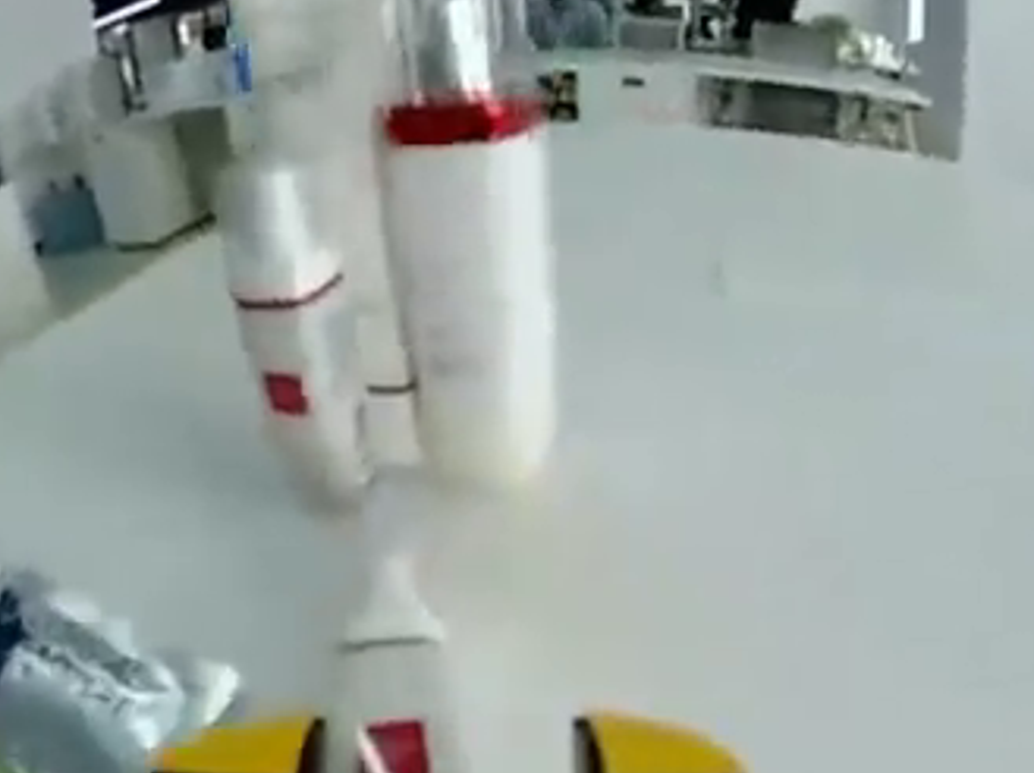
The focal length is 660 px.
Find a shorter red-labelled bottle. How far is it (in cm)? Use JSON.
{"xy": [287, 281], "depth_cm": 17.3}
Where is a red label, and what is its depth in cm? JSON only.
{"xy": [281, 384], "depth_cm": 19.1}
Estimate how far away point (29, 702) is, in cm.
15.9
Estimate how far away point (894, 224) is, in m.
0.42
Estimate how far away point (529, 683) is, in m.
0.16
